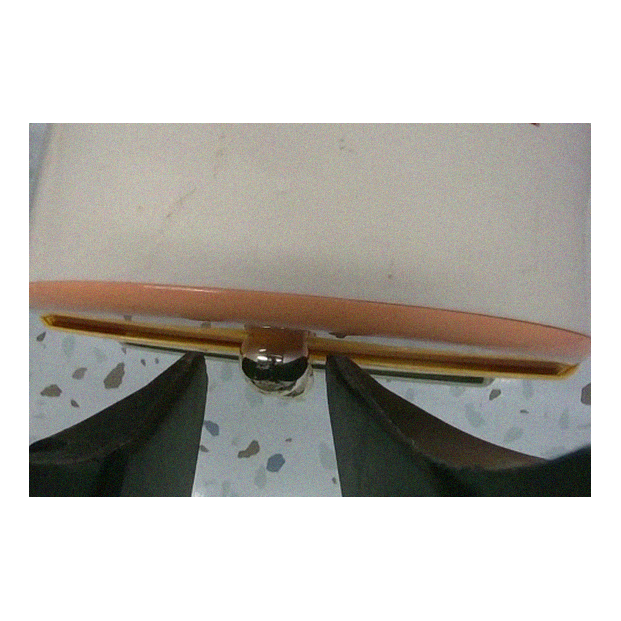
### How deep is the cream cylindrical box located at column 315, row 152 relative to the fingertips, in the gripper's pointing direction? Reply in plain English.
0.016 m more.

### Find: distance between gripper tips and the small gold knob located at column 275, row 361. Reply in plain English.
About 0.008 m straight-line.

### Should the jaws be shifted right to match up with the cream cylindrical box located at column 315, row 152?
Yes.

